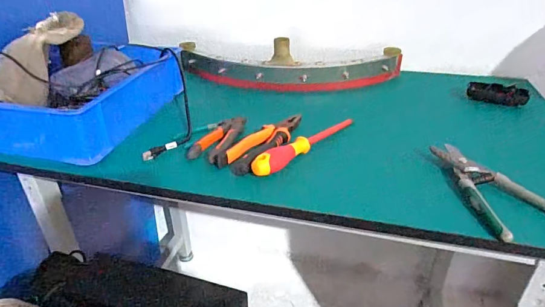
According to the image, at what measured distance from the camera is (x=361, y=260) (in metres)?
1.320

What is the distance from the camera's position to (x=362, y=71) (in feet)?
2.772

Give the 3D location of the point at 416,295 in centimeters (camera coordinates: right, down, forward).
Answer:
(44.9, 44.3, 116.7)

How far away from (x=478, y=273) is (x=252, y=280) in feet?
2.444

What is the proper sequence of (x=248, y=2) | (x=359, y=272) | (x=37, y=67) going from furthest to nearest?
(x=248, y=2) > (x=359, y=272) > (x=37, y=67)

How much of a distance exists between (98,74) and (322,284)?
3.486ft

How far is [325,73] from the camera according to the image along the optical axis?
817 mm

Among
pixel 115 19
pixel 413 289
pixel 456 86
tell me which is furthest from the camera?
pixel 413 289

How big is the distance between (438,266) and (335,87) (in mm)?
674

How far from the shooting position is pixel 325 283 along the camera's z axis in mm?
1359

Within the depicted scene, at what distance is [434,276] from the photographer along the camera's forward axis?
3.723 feet

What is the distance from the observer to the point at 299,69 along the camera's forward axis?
81.3 centimetres

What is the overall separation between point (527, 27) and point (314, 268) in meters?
0.996

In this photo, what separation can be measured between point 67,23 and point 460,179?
679 millimetres

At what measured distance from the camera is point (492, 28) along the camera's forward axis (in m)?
1.013

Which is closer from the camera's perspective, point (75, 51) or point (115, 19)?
point (75, 51)

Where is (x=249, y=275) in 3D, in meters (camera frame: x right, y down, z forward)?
(-0.083, 0.433, 1.333)

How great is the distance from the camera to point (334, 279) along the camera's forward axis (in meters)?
1.350

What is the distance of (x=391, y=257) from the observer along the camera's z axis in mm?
1256

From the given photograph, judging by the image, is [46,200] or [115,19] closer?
[46,200]

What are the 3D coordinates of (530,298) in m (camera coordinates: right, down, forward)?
(0.360, 0.202, 0.522)

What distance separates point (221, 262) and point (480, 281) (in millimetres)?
888
